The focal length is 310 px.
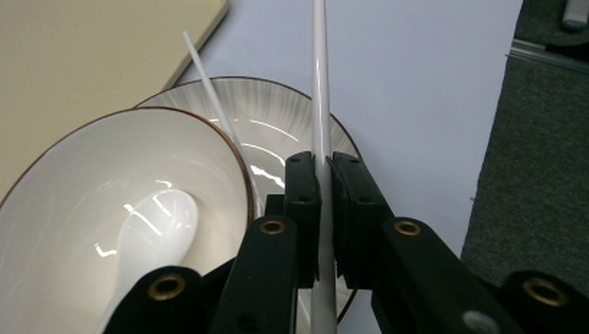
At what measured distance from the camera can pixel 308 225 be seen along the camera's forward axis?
0.083 metres

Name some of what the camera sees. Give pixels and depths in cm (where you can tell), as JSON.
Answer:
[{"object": "stick", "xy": [320, 81], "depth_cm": 14.3}, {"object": "striped plate", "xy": [278, 117]}]

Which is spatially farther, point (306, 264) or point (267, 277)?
point (306, 264)

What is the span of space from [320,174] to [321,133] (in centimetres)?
2.1

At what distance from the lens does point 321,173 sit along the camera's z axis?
0.120 metres

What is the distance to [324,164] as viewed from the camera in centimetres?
12.2

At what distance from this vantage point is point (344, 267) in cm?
8.6

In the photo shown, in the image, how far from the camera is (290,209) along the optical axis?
83 mm

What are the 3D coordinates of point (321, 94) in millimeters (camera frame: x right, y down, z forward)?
(12, -33, 140)

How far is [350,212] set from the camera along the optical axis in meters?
0.082

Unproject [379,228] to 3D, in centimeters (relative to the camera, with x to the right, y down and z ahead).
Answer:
(2.2, 1.5, 7.9)

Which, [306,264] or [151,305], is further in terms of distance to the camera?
[306,264]

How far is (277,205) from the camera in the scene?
94mm

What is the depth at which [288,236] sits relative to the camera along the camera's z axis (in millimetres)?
72

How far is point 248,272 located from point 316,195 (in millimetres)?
32

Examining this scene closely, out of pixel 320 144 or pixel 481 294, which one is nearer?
pixel 481 294

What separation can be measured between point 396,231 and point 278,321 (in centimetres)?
3.7

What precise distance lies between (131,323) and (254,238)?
0.093ft
